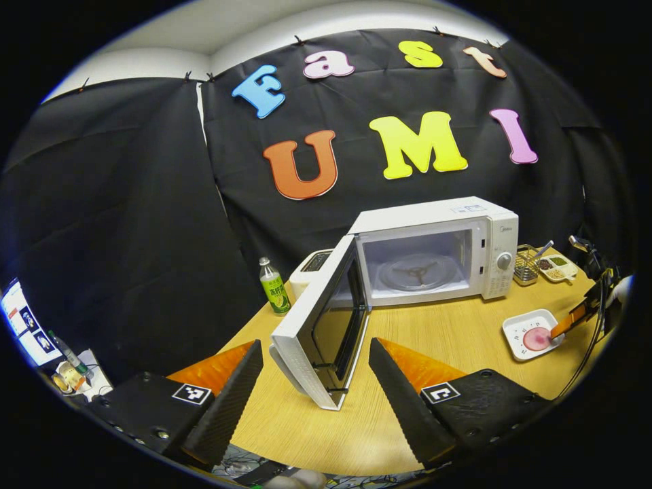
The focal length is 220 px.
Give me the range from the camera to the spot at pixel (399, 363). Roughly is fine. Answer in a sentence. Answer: The spot at pixel (399, 363) is at a depth of 0.10 meters.
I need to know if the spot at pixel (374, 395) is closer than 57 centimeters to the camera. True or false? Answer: True
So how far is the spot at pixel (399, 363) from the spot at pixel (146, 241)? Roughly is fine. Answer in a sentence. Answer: Measured point to point, the spot at pixel (399, 363) and the spot at pixel (146, 241) are 0.86 meters apart.
